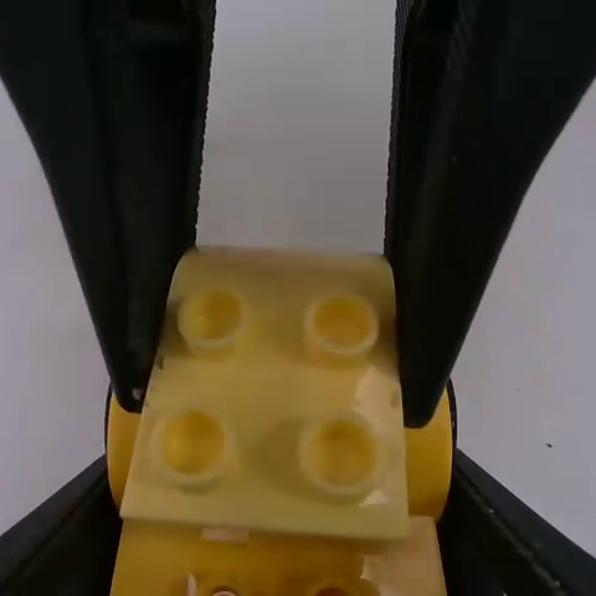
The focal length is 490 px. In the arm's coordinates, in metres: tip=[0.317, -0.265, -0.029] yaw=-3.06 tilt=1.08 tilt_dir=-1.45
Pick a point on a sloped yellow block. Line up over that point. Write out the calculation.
Sloped yellow block: pixel (272, 422)
Going straight down, the gripper lands at: (278, 478)
Offset right in the image ~ 0.002 m
Offset up in the image ~ -0.004 m
Image right, in the arm's axes = (cos(yaw), sin(yaw)) = (cos(-3.06), sin(-3.06)) = (-0.997, -0.082)
Image up, in the arm's axes = (-sin(yaw), cos(yaw)) = (0.082, -0.997)
Move = offset right * image right + offset up * image up = 0.002 * (-0.997, -0.082) + (-0.004) * (0.082, -0.997) = (-0.002, 0.004) m
New position = tip + move = (0.317, -0.265) + (-0.002, 0.004) = (0.315, -0.261) m
Distance to move = sqrt((-0.002)**2 + 0.004**2) = 0.004 m
Already lined up (within 0.02 m)? 0.004 < 0.02, so yes
